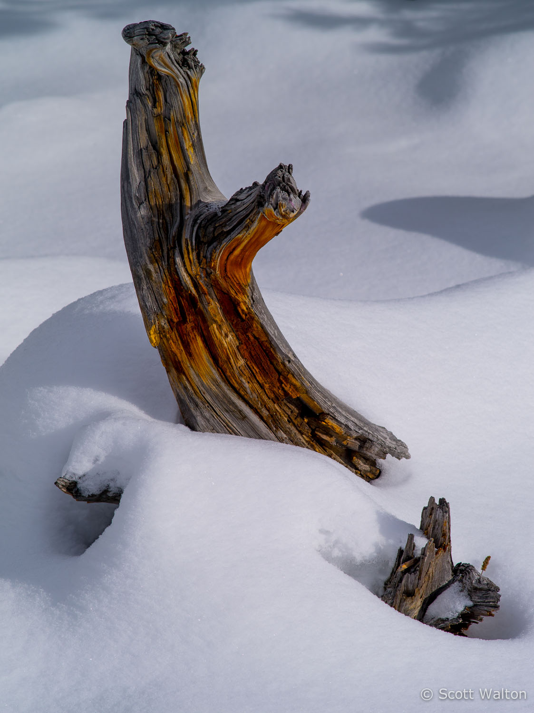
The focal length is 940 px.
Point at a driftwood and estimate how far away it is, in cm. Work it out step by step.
Location: (218, 271)
Edges: (125, 28), (364, 477)
Apparent size = √((364 − 125)² + (477 − 28)²) = 509 px
Real size ≈ 89.4 cm
Distance = focal length × real size ÷ apparent size = 940 × 89.4 ÷ 509 = 165.1 cm
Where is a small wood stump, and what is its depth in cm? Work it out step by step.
Location: (439, 580)
Edges: (421, 515), (463, 631)
Apparent size = √((463 − 421)² + (631 − 515)²) = 123 px
Real size ≈ 20.0 cm
Distance = focal length × real size ÷ apparent size = 940 × 20.0 ÷ 123 = 152.8 cm
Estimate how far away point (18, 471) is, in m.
1.679
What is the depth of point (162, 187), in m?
1.642
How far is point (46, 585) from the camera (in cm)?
150.0
